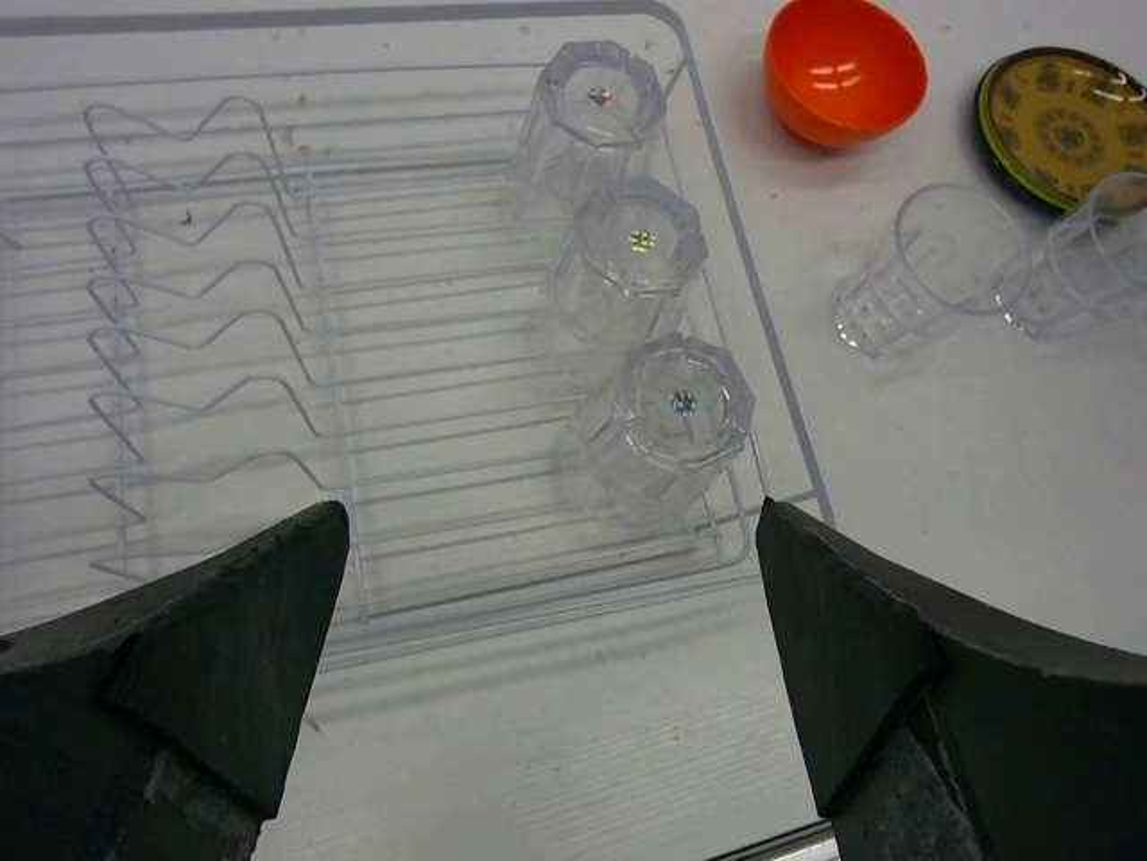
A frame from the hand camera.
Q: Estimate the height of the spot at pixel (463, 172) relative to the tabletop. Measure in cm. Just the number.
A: 0.0
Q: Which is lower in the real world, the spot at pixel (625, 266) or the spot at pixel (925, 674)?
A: spot at pixel (625, 266)
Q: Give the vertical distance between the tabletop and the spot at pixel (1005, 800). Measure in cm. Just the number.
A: 32.5
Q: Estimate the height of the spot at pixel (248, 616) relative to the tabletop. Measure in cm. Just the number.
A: 27.8
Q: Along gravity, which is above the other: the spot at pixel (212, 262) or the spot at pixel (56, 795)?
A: spot at pixel (56, 795)
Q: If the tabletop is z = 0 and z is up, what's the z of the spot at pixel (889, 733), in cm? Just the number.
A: 30.1
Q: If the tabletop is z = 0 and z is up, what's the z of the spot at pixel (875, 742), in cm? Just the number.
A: 29.8
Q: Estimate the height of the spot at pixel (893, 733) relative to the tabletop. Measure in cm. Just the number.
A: 30.2
